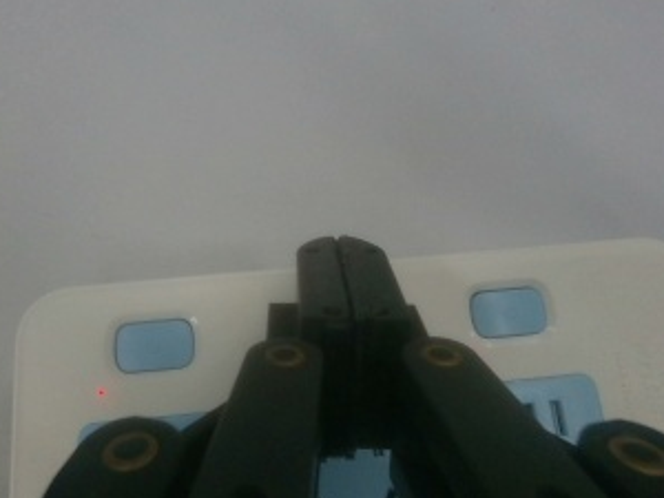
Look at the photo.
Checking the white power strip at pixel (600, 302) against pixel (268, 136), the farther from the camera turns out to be pixel (268, 136).
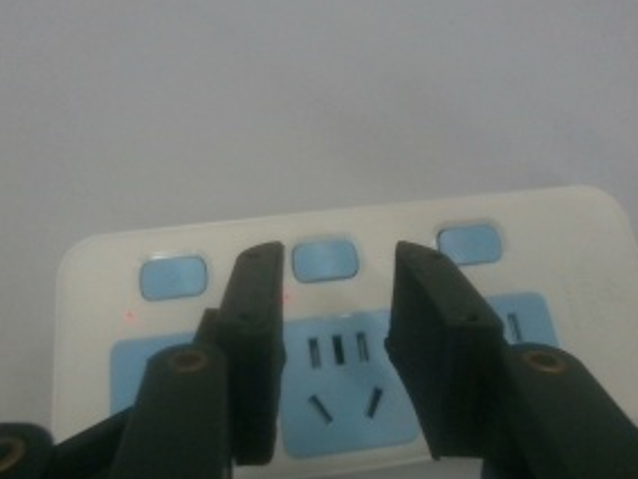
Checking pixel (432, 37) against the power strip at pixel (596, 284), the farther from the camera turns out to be pixel (432, 37).
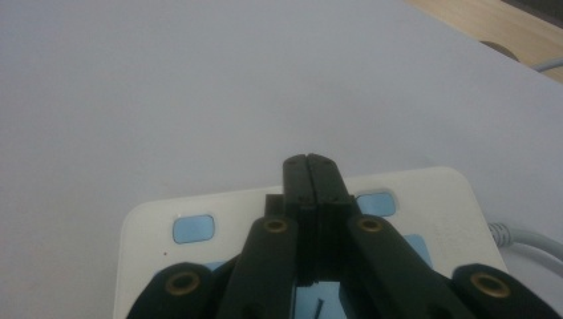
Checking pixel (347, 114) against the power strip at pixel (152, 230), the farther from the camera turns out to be pixel (347, 114).
